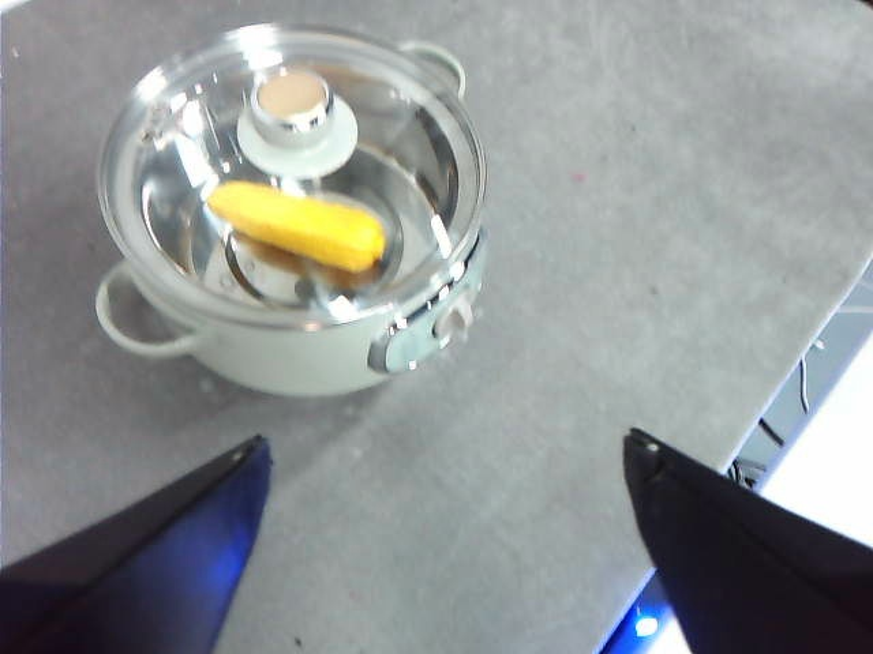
Operator: Sideways bump of the lid with the gripper: leading edge is left or right, camera view?
Robot: left
Operator: A scanner reads this picture one horizontal line at a time, beginning with the bottom line. Which of the corn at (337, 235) or the lid does it reach first?
Robot: the corn
Operator: Is the statement 'the corn is to the right of the gripper, as the camera sees it' true or false?
Robot: false
Operator: If the photo is cropped starting at the upper edge, would the lid be removed before the corn?
Robot: yes
